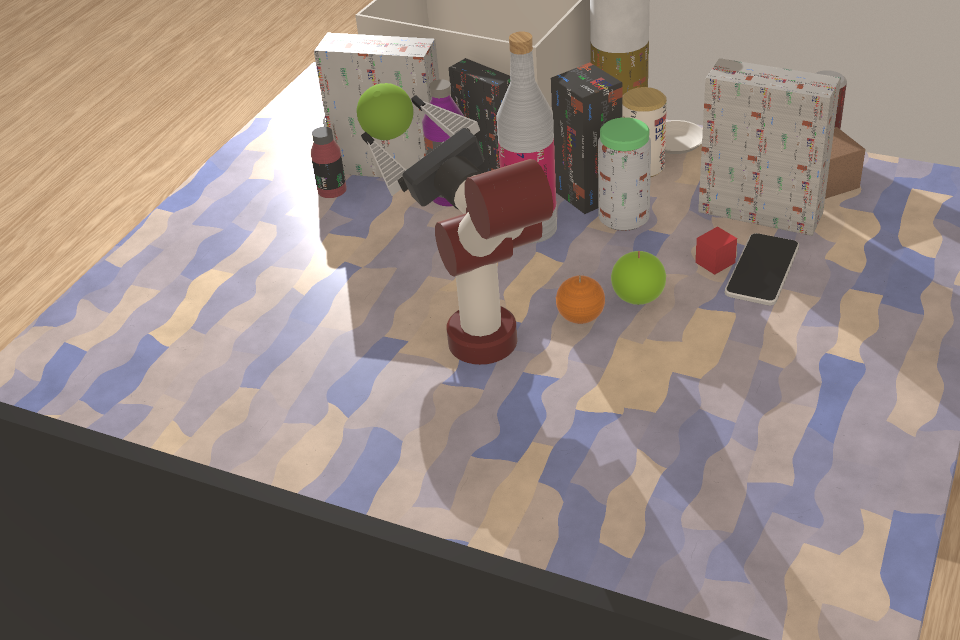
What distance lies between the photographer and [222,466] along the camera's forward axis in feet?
4.76

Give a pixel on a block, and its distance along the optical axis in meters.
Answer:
[716, 250], 1.635 meters

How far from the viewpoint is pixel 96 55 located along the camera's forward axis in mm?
4019

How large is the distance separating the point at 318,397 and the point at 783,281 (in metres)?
0.63

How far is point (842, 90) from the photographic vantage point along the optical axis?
1.77 m

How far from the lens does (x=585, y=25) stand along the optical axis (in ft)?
6.13

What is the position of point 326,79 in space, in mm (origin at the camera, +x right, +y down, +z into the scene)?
(-225, -353, 1810)

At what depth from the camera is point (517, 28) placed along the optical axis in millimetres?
1962

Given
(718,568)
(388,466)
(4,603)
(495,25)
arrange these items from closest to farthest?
1. (718,568)
2. (388,466)
3. (4,603)
4. (495,25)

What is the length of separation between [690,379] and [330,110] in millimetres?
703

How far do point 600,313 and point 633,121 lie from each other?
0.29 meters

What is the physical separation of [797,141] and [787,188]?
7.6 centimetres

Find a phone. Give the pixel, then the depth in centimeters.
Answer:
(762,269), 165.0 centimeters

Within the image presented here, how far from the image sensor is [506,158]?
1.67 m

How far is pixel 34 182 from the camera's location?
3.45 meters

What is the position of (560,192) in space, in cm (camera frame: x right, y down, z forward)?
(11.9, -18.9, 182.4)

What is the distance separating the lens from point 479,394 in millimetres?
1514

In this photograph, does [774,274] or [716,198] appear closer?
[774,274]

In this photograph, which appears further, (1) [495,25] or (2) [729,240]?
(1) [495,25]
